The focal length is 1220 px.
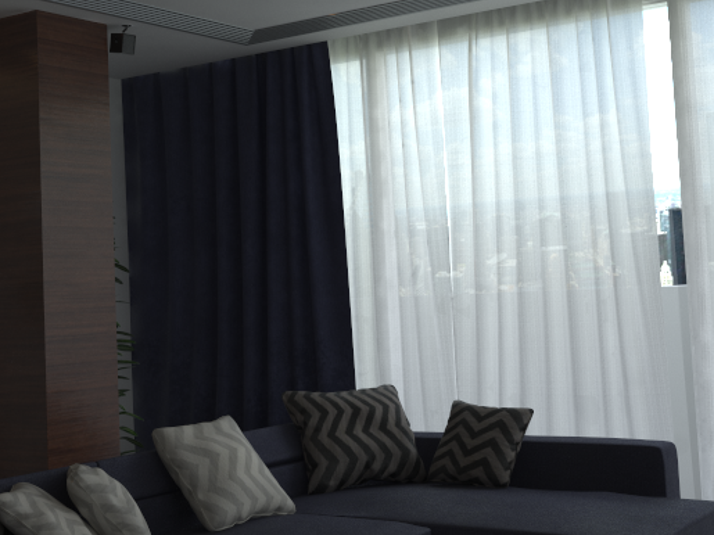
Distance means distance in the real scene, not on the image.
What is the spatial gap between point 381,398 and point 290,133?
5.97 ft

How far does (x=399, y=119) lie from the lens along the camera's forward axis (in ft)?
21.4

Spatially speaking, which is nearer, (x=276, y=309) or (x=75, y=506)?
(x=75, y=506)

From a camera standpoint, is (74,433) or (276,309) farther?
(276,309)

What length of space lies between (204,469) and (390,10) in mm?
2501

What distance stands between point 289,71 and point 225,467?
9.20 feet

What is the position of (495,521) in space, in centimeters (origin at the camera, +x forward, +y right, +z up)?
(462, 51, -94)

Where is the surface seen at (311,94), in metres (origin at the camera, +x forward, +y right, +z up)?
(6.76, -0.25, 0.96)

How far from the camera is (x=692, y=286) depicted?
5719 mm

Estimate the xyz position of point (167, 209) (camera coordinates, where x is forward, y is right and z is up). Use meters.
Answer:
(7.36, -1.15, 0.35)

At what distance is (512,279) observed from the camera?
20.3ft

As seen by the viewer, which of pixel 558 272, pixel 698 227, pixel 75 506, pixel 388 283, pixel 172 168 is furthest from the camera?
pixel 172 168

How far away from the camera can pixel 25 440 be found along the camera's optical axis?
5630 mm

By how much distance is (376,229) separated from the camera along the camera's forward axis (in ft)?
21.5

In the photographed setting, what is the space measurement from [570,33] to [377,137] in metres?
1.20

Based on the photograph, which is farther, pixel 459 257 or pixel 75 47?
pixel 459 257

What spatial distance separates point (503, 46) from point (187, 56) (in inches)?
72.3

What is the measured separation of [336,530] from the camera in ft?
14.9

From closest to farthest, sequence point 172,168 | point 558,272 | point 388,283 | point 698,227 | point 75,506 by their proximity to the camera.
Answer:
point 75,506 → point 698,227 → point 558,272 → point 388,283 → point 172,168

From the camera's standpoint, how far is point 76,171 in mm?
5761

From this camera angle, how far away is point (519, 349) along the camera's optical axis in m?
6.10

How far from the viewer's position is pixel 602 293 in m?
5.88

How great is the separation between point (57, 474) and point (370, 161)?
9.19 feet
